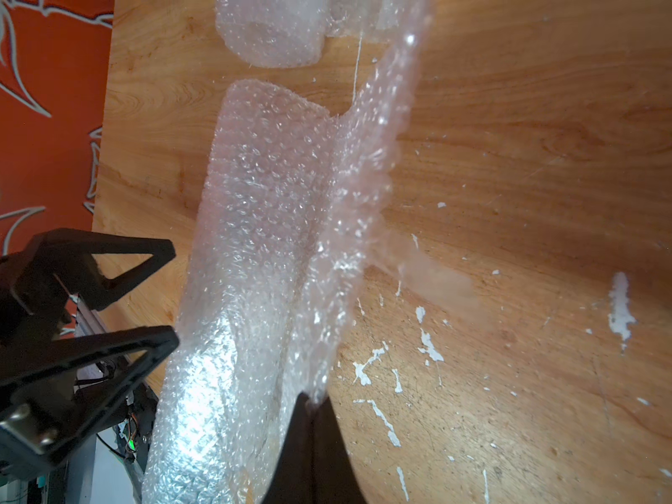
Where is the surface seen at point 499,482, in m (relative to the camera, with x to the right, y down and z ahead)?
(0.090, 0.120, 0.168)

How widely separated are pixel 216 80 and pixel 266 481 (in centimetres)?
37.0

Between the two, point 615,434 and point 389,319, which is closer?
point 615,434

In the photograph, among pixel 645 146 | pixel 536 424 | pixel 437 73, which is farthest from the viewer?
pixel 437 73

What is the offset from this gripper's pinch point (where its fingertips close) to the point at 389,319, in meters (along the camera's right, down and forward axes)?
(0.044, -0.005, 0.104)

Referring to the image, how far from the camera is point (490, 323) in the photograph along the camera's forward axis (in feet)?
0.554

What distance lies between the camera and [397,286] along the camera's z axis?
0.198 meters

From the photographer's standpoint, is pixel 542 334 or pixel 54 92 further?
pixel 54 92

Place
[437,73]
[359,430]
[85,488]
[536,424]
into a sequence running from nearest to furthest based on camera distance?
[536,424]
[437,73]
[359,430]
[85,488]

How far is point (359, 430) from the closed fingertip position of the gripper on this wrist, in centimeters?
14.0

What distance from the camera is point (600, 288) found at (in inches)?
5.72

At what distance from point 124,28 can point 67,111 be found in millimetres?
190

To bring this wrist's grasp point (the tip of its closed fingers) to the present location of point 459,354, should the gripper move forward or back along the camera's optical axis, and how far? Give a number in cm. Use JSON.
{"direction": "forward", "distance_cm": 8.2}

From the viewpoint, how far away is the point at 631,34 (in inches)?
5.47

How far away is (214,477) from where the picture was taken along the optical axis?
222mm

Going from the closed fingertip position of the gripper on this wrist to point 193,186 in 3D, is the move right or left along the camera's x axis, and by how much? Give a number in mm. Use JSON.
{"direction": "left", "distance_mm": 169}

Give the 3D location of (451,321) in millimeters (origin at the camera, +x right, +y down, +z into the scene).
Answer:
(70, 39, 180)

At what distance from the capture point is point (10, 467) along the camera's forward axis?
0.152 m

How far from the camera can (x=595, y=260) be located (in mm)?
146

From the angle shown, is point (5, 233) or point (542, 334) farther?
point (5, 233)

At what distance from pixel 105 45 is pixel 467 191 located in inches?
28.01

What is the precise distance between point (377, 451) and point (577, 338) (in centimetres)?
13.9

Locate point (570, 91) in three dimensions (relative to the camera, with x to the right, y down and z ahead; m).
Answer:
(0.117, -0.075, 0.150)

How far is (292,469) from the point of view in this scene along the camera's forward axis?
64 mm

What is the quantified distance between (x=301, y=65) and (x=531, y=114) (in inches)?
6.97

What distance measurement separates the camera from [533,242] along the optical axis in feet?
0.521

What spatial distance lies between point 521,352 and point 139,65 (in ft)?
1.916
